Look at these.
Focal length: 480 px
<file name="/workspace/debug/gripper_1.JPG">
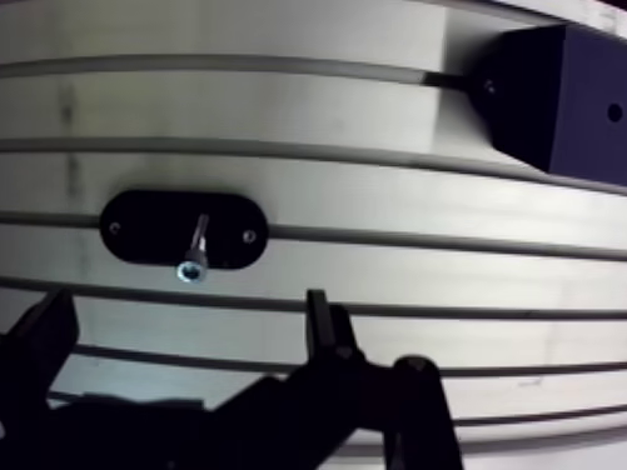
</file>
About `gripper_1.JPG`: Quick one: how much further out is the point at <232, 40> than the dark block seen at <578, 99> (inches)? 2.0 in
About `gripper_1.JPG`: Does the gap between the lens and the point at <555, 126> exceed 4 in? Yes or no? Yes
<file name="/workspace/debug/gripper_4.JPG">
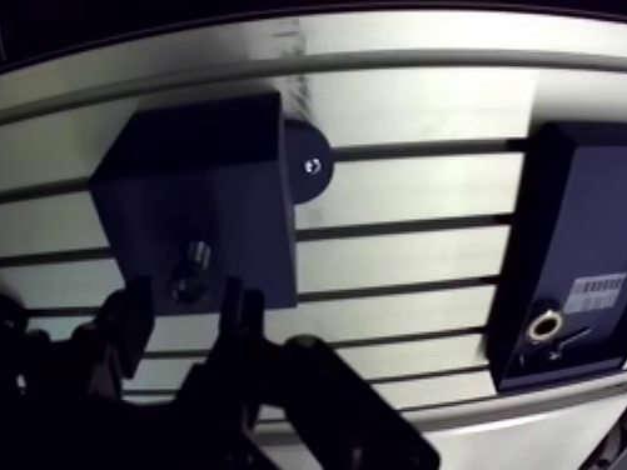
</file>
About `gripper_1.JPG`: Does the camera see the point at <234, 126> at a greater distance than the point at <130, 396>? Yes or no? No
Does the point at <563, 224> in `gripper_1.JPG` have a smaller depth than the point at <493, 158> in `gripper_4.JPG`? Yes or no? No
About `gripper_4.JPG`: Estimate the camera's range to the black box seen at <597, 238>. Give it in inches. 11.1 in
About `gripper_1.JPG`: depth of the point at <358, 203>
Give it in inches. 11.3 in
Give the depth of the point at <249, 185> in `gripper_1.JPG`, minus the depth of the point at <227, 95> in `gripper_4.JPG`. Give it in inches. 2.4 in
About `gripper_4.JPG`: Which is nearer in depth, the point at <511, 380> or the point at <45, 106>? The point at <45, 106>
